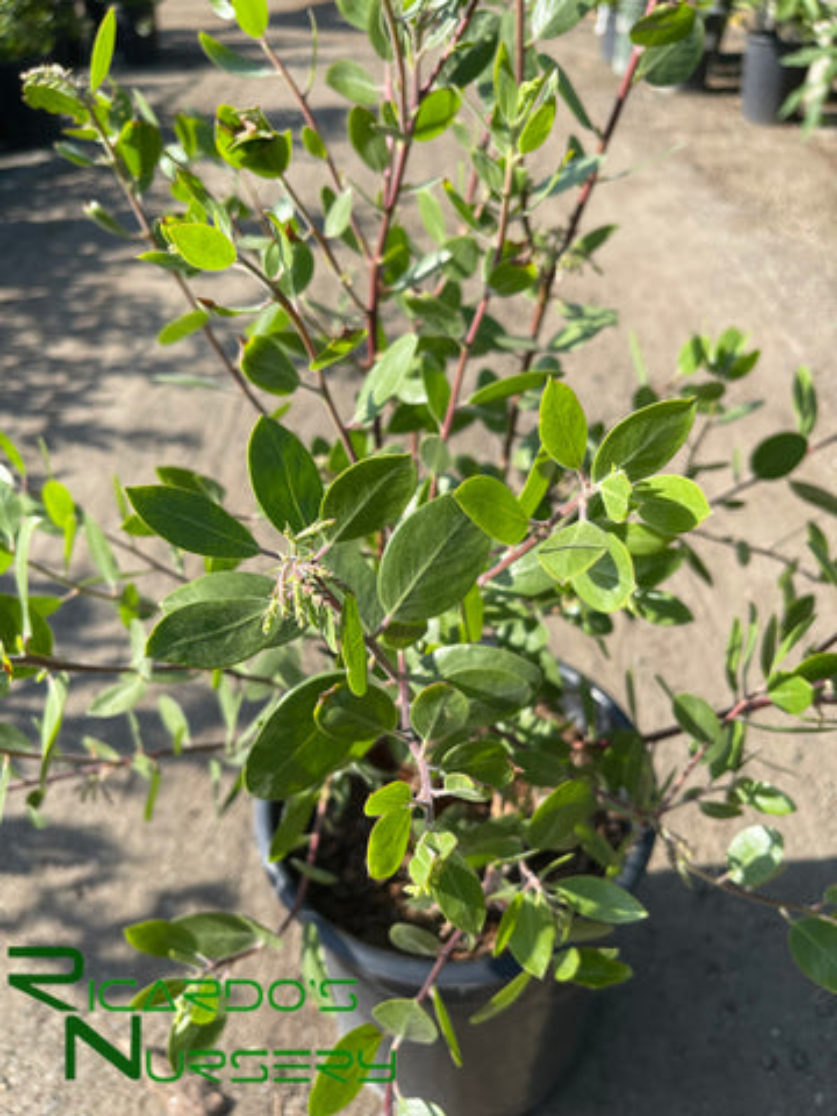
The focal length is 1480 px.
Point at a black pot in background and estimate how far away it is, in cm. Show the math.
Location: (766, 77)
Opposite edges: (763, 122), (770, 31)
Size in the image = sqrt((770 - 763)**2 + (122 - 31)**2) = 91 px
Actual size ~ 25.0 cm
Depth = focal length * actual size / size in the image = 1480 * 25.0 / 91 = 406.6 cm
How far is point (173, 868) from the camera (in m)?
1.818
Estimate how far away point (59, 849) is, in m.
1.840
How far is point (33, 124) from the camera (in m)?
4.034
